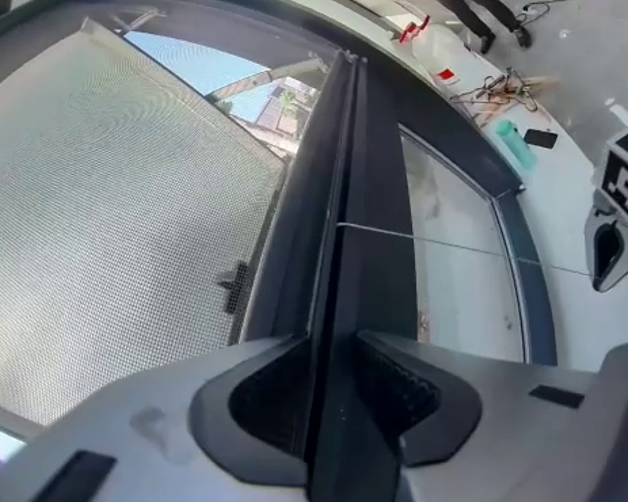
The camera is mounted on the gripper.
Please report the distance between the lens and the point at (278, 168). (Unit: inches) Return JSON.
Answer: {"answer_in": 23.2}
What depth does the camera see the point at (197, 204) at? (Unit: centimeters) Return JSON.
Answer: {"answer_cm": 42.3}
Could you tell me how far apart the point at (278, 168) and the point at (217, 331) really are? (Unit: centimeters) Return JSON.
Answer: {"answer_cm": 47.0}
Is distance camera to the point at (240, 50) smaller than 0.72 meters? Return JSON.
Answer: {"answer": true}
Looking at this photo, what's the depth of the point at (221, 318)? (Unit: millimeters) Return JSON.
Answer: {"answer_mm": 418}
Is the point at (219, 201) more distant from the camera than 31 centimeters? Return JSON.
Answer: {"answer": true}
